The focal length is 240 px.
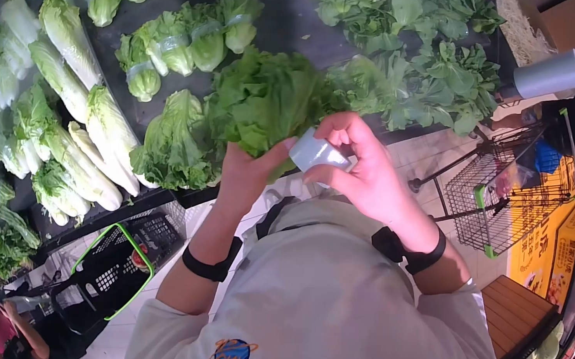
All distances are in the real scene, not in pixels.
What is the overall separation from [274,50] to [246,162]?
0.383 meters

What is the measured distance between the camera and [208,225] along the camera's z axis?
12.08 inches

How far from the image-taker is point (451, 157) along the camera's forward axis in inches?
57.33

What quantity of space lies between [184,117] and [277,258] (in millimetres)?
356

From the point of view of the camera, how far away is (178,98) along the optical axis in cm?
49.9

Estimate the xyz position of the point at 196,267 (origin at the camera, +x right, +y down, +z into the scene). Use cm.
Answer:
(-13.8, 13.0, 32.3)

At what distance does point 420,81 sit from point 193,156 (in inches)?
25.82

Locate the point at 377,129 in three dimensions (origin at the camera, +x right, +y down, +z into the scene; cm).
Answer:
(27.4, -15.4, 68.2)

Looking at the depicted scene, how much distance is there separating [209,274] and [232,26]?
52.1cm

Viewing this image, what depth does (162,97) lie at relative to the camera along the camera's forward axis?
21.17 inches

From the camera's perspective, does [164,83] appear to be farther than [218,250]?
Yes

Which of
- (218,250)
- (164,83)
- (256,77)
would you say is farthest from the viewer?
(164,83)

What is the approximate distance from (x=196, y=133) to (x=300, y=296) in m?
0.398

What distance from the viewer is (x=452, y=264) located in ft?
0.888

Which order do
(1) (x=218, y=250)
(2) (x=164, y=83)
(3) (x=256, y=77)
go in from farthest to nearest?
1. (2) (x=164, y=83)
2. (1) (x=218, y=250)
3. (3) (x=256, y=77)

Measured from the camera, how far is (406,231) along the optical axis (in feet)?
0.838

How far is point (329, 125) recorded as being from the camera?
9.24 inches

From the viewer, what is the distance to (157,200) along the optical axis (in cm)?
75.7

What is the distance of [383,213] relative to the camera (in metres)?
0.247

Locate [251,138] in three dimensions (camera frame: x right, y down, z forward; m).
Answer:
(-0.044, -0.051, 0.292)

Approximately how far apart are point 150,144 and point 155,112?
87 millimetres

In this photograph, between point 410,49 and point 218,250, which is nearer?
point 218,250

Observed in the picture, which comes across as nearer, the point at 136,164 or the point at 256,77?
the point at 256,77
